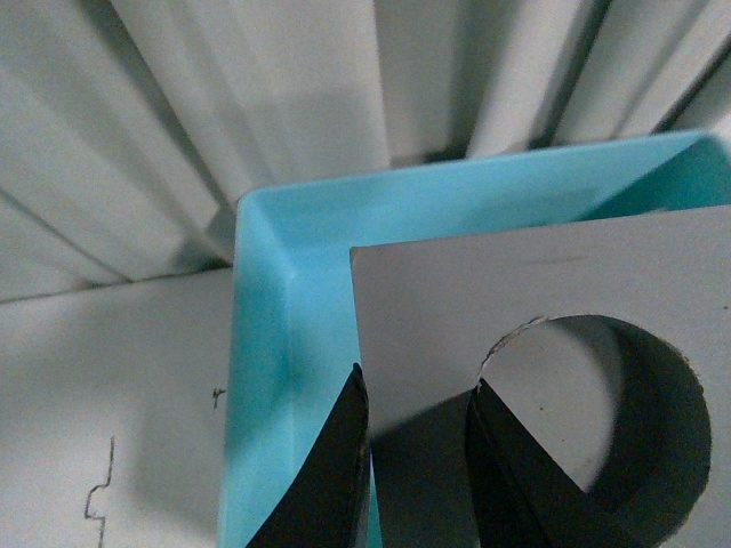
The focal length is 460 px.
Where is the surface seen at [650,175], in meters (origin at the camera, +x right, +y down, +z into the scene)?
(0.203, -0.075, 0.322)

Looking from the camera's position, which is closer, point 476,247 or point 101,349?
point 476,247

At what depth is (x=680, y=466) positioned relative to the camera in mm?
98

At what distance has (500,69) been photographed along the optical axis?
9.74 inches

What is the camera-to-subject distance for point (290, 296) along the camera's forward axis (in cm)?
36.4

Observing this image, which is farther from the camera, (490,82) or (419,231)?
(419,231)

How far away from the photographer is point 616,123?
0.29 m

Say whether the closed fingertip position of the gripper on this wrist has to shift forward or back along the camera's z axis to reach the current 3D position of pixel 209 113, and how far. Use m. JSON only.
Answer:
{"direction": "forward", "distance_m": 0.124}

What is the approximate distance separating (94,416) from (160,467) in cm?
7.1

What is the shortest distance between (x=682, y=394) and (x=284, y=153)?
22.9 centimetres

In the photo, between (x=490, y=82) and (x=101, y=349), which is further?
(x=101, y=349)

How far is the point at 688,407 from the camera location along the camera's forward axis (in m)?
0.10

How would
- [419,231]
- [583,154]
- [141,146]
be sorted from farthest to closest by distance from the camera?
[419,231], [583,154], [141,146]

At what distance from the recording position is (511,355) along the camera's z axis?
10.9 centimetres

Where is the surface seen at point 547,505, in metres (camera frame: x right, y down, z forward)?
(0.026, 0.032, 0.064)

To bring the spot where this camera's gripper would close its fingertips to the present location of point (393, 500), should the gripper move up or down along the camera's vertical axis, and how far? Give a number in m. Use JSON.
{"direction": "down", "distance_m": 0.022}

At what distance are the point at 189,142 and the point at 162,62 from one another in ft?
0.21

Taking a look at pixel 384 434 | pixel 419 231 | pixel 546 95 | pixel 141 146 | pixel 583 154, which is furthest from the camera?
pixel 419 231

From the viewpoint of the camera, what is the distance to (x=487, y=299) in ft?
0.31

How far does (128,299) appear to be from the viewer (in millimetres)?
390

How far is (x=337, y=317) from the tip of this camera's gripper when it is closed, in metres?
0.26

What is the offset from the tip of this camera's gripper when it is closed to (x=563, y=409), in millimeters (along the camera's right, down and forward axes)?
(38, 9, 5)

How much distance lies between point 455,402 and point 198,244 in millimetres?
305

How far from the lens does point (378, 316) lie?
9.4 centimetres

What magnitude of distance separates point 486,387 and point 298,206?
0.24 metres

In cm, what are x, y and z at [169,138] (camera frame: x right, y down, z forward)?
(-10.8, -7.8, 25.0)
